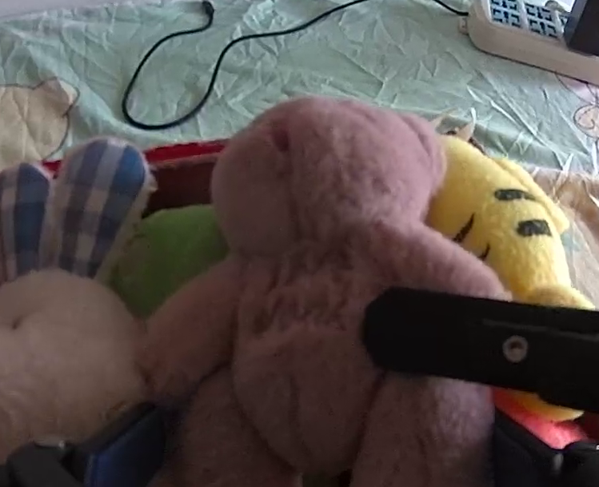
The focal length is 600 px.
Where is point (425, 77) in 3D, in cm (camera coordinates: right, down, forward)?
(11.3, -15.2, 51.8)

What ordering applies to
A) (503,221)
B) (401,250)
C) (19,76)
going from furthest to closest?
(19,76)
(503,221)
(401,250)

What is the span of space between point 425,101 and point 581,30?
7.76 inches

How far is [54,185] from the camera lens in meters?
0.184

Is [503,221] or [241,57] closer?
[503,221]

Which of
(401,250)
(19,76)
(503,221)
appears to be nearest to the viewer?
(401,250)

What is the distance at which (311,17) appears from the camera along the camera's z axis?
1.852 feet

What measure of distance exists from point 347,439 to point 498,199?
0.097m

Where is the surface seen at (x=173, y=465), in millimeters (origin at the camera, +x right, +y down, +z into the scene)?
(-28, 49, 124)

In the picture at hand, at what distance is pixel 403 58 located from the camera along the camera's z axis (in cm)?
53.3

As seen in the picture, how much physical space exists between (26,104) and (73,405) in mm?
379

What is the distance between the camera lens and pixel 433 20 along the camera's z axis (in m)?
0.592

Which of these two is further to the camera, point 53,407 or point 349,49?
point 349,49

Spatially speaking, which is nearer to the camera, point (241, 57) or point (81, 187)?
point (81, 187)

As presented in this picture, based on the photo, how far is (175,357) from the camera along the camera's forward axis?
129 millimetres

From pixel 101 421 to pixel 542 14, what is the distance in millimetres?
612

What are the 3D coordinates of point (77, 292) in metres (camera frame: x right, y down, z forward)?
(-0.062, 0.013, 0.158)

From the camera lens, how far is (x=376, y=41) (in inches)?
21.50

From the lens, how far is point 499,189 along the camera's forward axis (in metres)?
0.178

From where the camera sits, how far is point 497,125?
1.582 feet

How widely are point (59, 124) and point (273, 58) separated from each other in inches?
7.65

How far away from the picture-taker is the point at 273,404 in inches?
4.47

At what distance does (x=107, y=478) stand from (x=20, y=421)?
4.1 centimetres
